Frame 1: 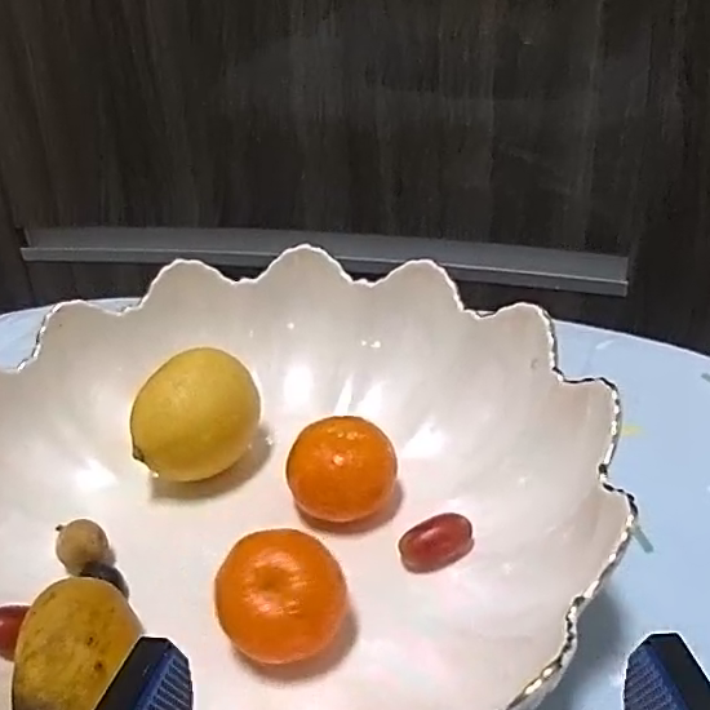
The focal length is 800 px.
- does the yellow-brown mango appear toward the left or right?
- left
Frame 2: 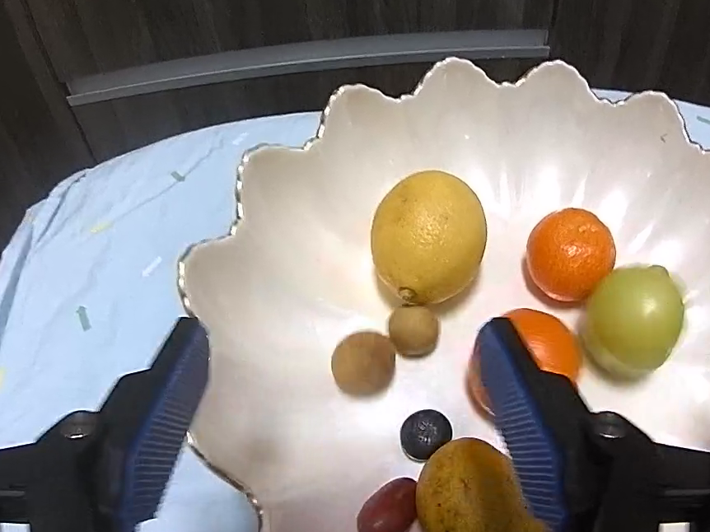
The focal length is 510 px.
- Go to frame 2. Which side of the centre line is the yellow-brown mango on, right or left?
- right
